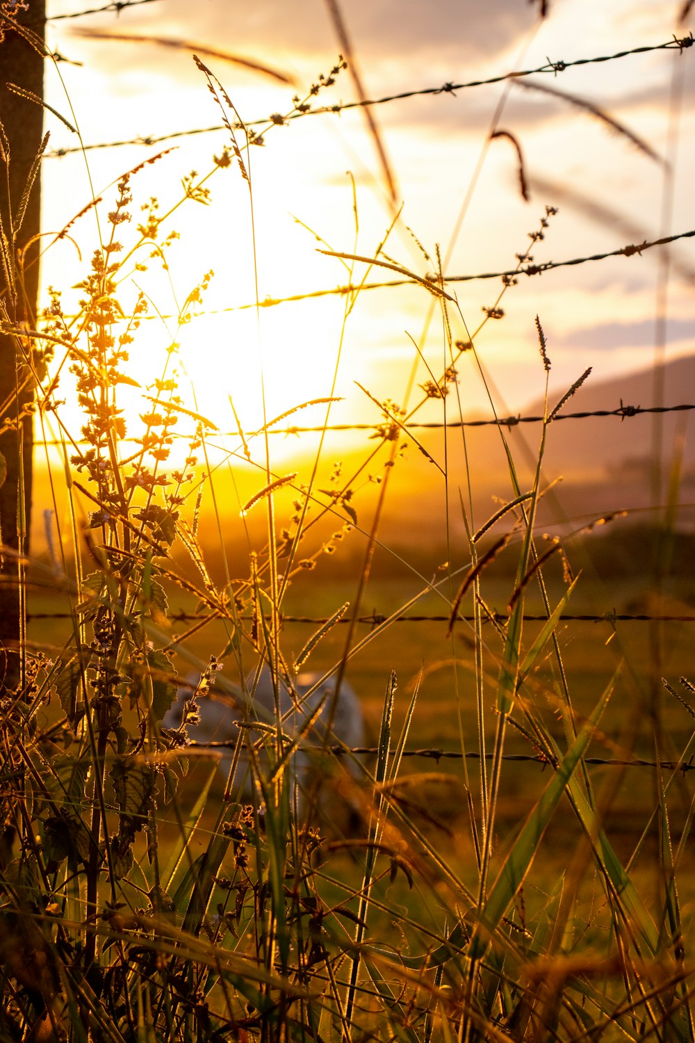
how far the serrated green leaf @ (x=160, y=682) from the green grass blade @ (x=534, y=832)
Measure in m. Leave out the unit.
0.50
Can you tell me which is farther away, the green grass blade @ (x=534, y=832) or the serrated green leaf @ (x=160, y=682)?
serrated green leaf
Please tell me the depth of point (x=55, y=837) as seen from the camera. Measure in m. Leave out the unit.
1.53
